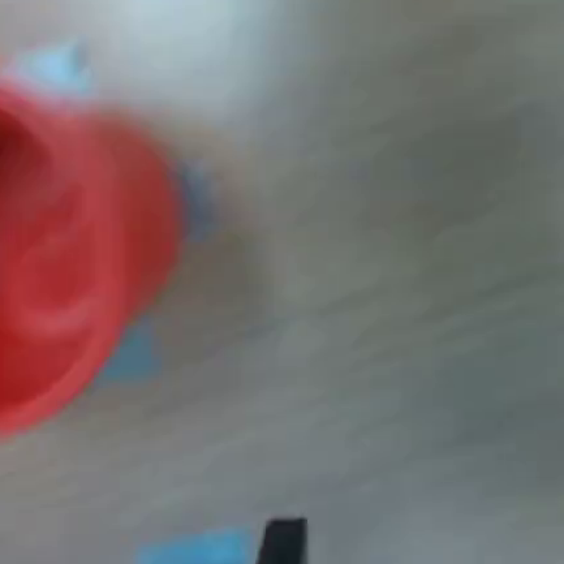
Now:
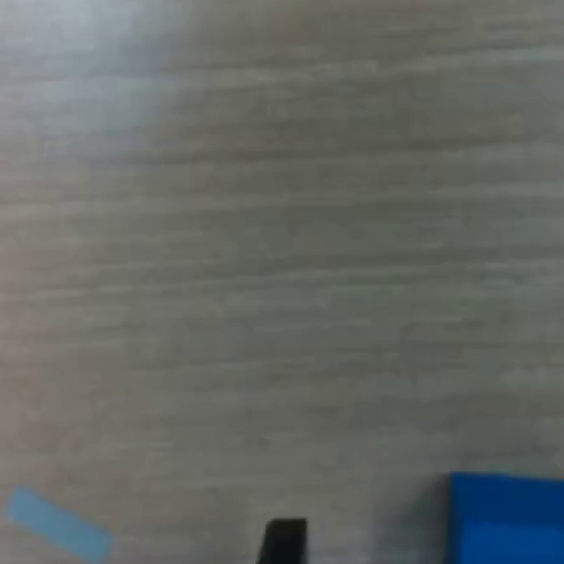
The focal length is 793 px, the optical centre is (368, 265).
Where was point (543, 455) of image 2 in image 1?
out of view
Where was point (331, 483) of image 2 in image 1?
out of view
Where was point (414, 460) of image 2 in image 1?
out of view
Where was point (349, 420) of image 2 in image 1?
out of view
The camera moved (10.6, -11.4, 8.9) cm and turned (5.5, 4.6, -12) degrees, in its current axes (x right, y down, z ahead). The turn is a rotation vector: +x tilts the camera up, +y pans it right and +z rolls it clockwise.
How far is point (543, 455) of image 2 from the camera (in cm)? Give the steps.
In image 1: out of view, so can't triangulate
Depth by eye ≈ 16.8 cm
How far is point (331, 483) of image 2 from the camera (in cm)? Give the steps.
In image 1: out of view, so can't triangulate
Depth by eye ≈ 17.0 cm
